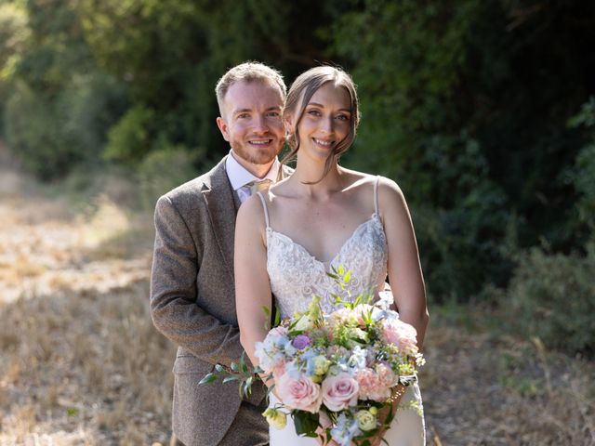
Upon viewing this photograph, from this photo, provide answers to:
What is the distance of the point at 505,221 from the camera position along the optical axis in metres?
8.94

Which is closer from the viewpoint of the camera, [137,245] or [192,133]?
[137,245]

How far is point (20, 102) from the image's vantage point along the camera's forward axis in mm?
29031

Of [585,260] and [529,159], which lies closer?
[585,260]

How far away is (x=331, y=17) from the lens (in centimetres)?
1311

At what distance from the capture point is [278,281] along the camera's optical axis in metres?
2.89

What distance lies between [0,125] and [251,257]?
117 ft

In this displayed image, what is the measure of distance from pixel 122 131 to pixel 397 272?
696 inches

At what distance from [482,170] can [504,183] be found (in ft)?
1.06

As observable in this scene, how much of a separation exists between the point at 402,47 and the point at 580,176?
3008 mm

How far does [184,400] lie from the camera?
11.0 ft

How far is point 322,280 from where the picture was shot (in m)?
2.85

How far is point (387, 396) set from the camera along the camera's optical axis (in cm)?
246

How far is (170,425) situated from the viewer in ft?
18.9

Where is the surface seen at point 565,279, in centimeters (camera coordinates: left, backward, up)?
(-233, -696, -49)

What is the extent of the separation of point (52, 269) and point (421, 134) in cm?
569

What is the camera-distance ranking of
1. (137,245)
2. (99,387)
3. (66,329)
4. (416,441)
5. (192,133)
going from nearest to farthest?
(416,441) < (99,387) < (66,329) < (137,245) < (192,133)

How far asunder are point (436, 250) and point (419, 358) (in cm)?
664

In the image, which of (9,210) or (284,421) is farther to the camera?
(9,210)

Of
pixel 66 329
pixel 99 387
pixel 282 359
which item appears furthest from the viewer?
pixel 66 329

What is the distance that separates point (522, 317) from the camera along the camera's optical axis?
746 cm

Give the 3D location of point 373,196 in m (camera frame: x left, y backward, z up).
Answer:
(-0.28, -2.97, 0.10)

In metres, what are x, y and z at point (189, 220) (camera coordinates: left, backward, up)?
(0.44, -3.27, 0.01)
